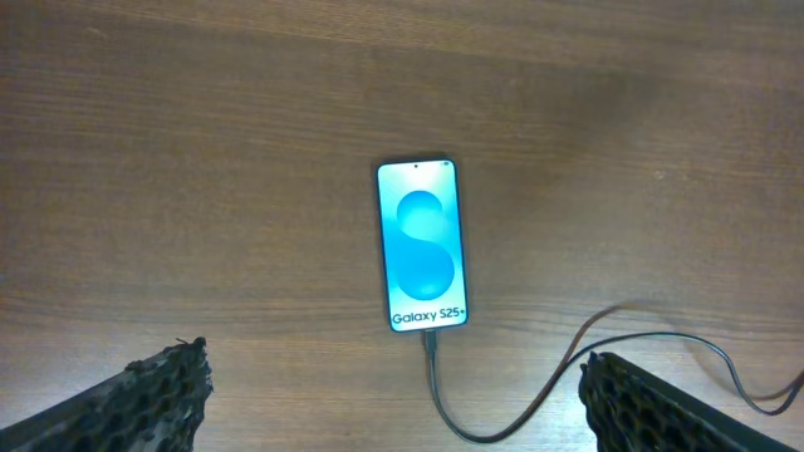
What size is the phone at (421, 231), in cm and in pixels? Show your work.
True size: about 15.8 cm
Edge pixels: (416, 162), (429, 328)
Size in pixels = sqrt((429 - 416)^2 + (328 - 162)^2) = 167 px
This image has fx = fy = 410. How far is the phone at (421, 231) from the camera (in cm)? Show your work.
Distance from the camera = focal length * true size / size in pixels = 410 * 15.8 / 167 = 38.8 cm
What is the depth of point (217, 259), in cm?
36.7
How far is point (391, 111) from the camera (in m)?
0.385
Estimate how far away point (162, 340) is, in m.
0.362
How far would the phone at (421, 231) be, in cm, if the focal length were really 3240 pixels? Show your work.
Distance from the camera = focal length * true size / size in pixels = 3240 * 15.8 / 167 = 306.5 cm
